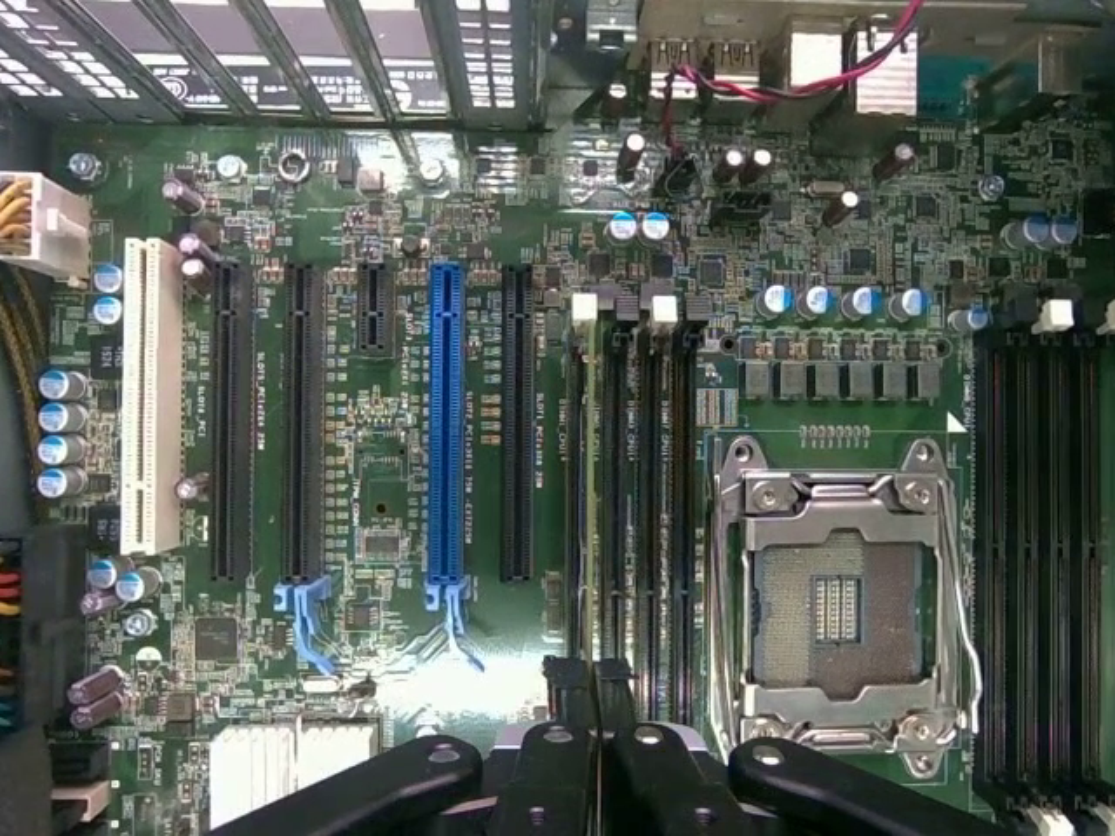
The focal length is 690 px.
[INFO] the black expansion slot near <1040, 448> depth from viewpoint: 20.7 cm.
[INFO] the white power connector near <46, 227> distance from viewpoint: 17.8 cm.
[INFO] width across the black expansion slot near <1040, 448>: 3.9 cm.
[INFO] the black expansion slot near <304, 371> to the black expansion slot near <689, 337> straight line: 11.0 cm.
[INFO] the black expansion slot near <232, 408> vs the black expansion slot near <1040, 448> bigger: The black expansion slot near <1040, 448>.
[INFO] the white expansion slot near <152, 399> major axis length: 8.6 cm.
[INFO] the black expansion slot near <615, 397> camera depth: 20.2 cm.
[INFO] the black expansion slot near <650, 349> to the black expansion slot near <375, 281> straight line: 8.0 cm.
